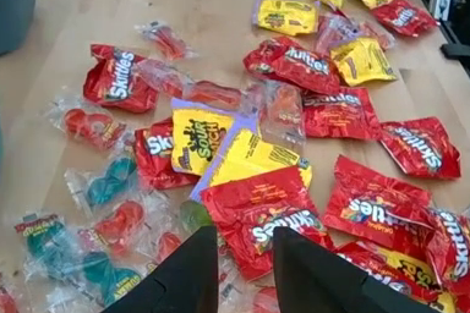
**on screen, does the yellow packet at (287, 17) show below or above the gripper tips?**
The yellow packet at (287, 17) appears above the gripper tips in the shot.

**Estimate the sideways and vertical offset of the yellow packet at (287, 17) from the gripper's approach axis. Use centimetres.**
It's 7.5 cm right and 7.3 cm up.

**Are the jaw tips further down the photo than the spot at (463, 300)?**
No.

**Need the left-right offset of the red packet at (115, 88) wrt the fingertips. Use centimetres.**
9.8 cm left or so.

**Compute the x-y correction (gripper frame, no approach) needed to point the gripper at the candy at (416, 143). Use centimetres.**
Move 17.1 cm right and 3.8 cm down.

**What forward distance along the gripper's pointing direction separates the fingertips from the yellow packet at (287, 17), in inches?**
16.4 in ahead.

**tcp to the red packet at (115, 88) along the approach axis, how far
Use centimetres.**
25.7 cm forward.

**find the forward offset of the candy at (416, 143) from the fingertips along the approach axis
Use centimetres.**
Around 25.0 cm to go.

